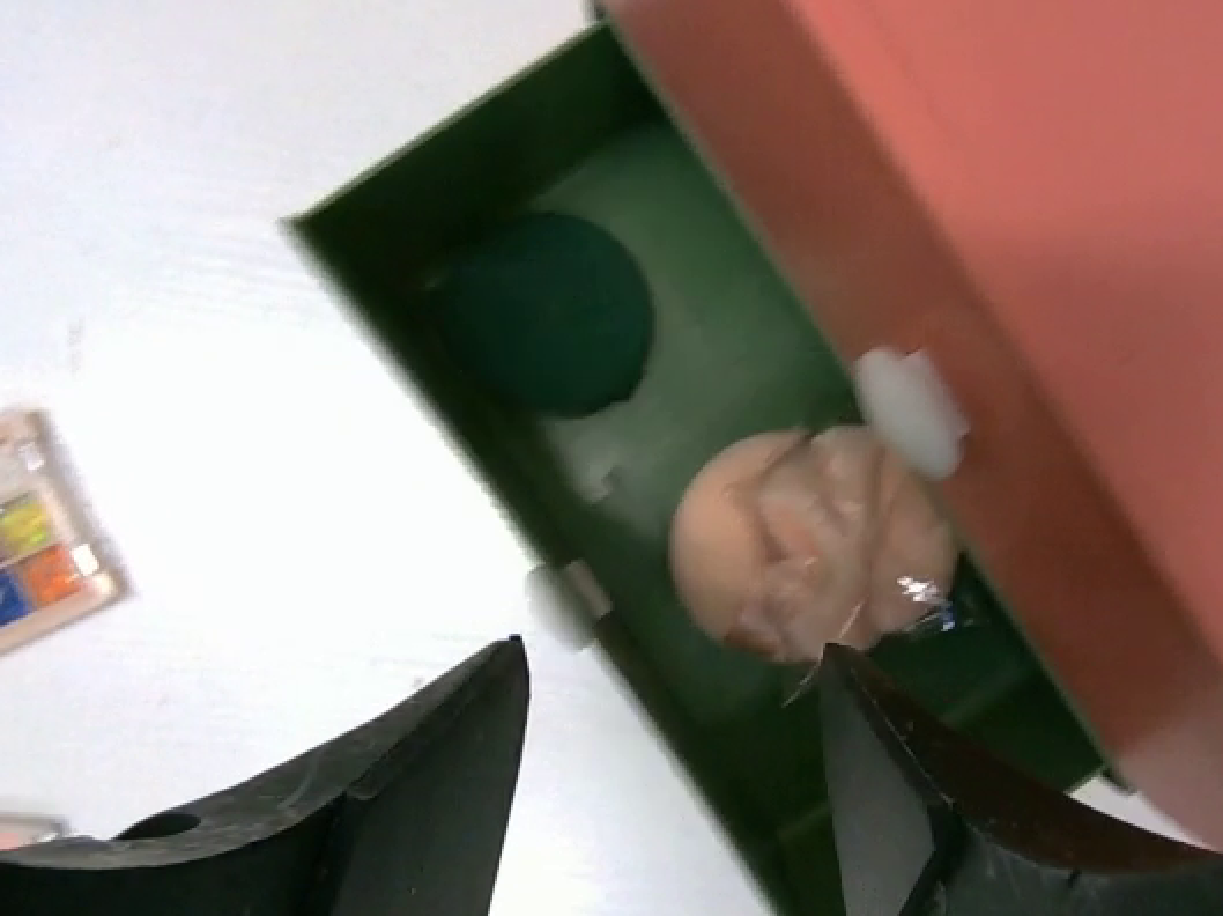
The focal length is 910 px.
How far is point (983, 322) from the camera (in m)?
0.104
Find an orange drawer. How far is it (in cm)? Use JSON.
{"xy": [1101, 278], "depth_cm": 10.0}
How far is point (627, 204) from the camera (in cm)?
23.9
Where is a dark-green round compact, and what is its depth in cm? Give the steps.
Pixel: (542, 313)
Edges: (497, 230), (605, 408)
Size in pixels = sqrt((605 - 497)^2 + (408 - 230)^2) = 208 px
True size ≈ 5.3 cm
Depth = focal length * true size / size in pixels = 910 * 5.3 / 208 = 23.2 cm
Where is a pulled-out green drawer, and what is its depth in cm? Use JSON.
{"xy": [754, 348], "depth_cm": 24.5}
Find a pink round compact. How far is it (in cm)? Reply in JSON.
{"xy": [812, 544], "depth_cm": 21.2}
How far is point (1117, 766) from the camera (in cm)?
17.4
